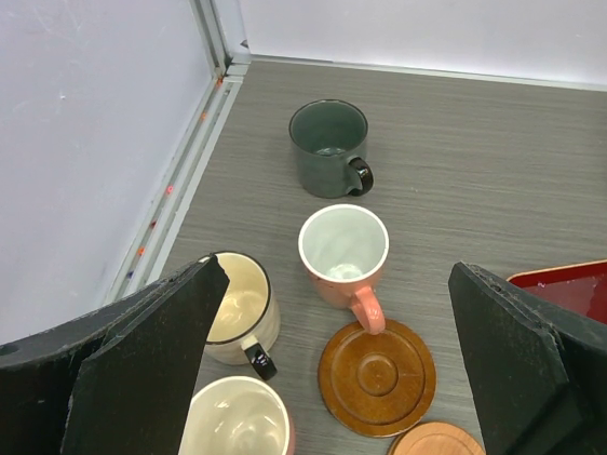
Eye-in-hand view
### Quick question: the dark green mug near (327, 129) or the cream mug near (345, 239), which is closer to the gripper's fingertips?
the cream mug

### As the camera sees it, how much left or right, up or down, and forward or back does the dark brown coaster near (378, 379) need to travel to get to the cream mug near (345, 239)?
left 31mm; up 130mm; forward 38mm

